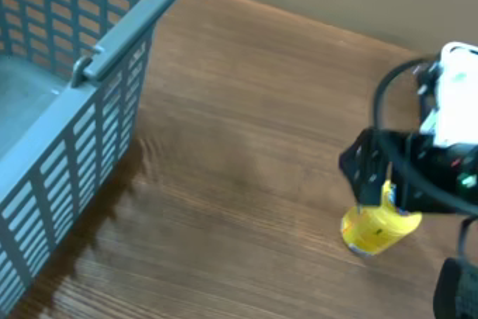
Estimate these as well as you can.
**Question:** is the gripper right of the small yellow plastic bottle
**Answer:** No.

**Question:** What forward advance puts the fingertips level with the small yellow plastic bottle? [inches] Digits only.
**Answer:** 11.8

